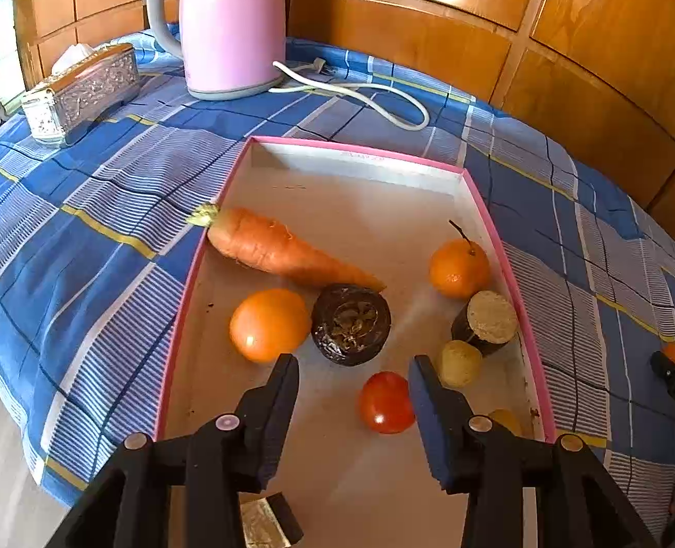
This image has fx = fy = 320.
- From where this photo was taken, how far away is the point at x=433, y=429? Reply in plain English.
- That's 8 cm.
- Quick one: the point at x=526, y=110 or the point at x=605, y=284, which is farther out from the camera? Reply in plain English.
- That's the point at x=526, y=110.
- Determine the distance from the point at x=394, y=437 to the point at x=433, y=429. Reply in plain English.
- Looks like 8 cm.
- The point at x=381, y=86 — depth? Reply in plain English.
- It's roughly 42 cm from the lens.
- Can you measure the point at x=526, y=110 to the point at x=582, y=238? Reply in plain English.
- Roughly 26 cm.
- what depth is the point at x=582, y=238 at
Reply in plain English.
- Looks like 29 cm.
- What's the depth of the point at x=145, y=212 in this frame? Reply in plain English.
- The camera is 21 cm from the point at x=145, y=212.
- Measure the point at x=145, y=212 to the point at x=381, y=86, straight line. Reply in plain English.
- I'd say 38 cm.
